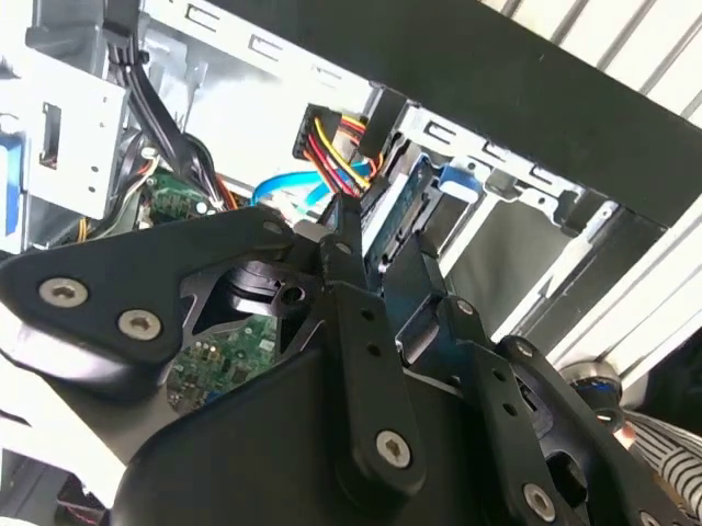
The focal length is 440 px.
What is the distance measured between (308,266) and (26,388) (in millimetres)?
67

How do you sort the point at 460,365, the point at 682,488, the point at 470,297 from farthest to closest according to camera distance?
the point at 682,488 → the point at 470,297 → the point at 460,365

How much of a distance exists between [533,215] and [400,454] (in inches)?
9.10

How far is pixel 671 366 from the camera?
714 mm

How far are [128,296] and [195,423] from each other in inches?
0.97

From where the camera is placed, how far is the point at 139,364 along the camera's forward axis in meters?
0.06

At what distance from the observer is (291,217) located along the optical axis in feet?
0.98

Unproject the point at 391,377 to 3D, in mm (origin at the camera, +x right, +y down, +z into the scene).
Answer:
(7, 21, 77)

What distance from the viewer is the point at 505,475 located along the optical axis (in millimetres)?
68

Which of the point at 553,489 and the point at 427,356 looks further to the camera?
the point at 427,356

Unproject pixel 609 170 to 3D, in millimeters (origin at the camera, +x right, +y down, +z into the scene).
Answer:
(100, -35, 165)

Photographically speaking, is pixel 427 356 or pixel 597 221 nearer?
pixel 427 356

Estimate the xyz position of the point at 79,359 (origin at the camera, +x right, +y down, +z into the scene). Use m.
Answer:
(-0.038, 0.014, 0.061)

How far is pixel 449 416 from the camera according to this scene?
0.08m

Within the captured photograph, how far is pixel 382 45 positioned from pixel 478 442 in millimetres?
125

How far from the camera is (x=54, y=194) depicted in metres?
0.19

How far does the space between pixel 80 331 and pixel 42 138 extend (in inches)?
6.07

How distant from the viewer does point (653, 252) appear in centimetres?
39.0

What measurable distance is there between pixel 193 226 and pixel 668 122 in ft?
0.55

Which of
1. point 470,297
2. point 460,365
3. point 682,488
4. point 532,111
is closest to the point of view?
point 460,365

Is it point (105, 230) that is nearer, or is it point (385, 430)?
point (385, 430)

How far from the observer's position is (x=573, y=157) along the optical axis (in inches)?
6.40

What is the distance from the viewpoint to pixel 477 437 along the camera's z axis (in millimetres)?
79
